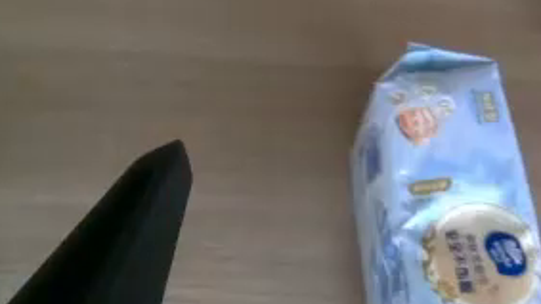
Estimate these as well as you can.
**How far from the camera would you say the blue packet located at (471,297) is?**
29 cm

